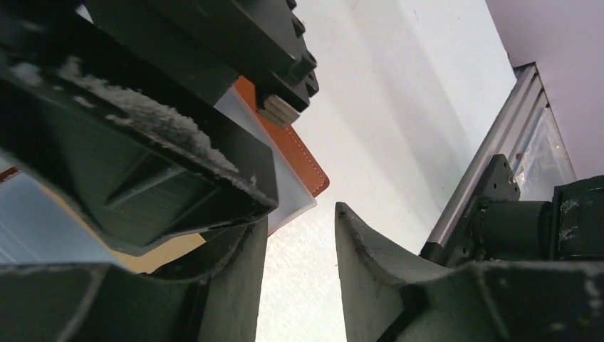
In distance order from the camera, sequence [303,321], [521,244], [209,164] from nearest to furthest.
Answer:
[209,164], [303,321], [521,244]

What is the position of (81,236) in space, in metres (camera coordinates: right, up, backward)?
(-0.100, -0.029, -0.137)

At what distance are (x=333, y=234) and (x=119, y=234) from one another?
15.8cm

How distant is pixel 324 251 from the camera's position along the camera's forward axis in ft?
0.735

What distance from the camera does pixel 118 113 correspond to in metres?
0.051

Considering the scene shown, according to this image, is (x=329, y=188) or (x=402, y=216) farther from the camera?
(x=402, y=216)

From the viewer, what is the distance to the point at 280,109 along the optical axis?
0.070m

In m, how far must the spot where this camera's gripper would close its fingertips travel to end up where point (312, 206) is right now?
0.034

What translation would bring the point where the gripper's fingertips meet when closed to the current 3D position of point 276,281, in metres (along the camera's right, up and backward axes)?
(-0.017, -0.053, -0.050)

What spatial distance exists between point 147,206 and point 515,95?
19.99 inches

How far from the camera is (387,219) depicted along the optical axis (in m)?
0.264

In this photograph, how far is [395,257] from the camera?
0.262 feet

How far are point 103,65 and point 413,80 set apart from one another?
29.6 centimetres

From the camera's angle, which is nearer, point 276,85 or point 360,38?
point 276,85

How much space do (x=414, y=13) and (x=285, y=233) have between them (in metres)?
0.261

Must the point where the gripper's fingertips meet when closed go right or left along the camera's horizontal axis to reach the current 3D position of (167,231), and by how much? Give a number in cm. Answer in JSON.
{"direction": "left", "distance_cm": 3.9}

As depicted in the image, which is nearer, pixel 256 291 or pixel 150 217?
pixel 150 217

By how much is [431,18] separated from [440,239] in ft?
0.766

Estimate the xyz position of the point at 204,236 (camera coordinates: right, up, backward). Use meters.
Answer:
(-0.053, -0.034, -0.163)

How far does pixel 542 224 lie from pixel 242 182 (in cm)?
31.9

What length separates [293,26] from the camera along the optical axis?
0.076 m

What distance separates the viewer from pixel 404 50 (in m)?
0.296

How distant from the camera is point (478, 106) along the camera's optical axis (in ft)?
1.220

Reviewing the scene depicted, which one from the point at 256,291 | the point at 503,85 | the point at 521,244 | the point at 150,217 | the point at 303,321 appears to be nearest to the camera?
the point at 150,217

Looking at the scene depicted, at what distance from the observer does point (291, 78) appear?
6.9 centimetres

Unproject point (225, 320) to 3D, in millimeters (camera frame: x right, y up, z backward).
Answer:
(-18, -33, -68)

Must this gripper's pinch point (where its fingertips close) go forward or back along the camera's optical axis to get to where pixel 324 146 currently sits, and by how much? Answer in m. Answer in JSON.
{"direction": "forward", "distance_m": 0.082}
